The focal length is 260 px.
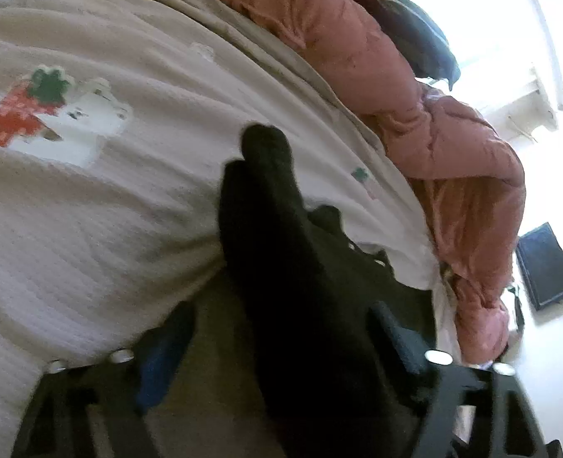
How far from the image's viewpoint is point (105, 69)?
124mm

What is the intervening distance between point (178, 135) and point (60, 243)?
113 mm

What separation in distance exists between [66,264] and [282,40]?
391 millimetres

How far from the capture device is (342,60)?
354mm

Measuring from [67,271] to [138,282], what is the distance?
3.7 centimetres

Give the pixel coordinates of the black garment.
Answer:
[305, 291]

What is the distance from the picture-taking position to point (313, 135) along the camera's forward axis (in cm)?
33.5

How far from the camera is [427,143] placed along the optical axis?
47.3cm

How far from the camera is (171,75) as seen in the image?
17.7 cm

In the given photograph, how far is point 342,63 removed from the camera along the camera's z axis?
35.9 centimetres

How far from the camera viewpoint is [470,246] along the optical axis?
582 mm

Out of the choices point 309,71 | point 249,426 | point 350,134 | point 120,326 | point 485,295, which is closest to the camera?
point 120,326

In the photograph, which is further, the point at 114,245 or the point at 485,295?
the point at 485,295

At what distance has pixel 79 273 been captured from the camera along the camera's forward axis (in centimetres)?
8.8

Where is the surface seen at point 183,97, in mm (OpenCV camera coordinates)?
(-76, -104, 172)

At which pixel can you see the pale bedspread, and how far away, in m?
(93,233), 0.100 m

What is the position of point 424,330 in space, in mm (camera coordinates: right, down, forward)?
(215, 151, 320)

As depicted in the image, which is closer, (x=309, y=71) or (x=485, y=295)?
(x=309, y=71)

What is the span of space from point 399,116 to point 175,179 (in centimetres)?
47.4
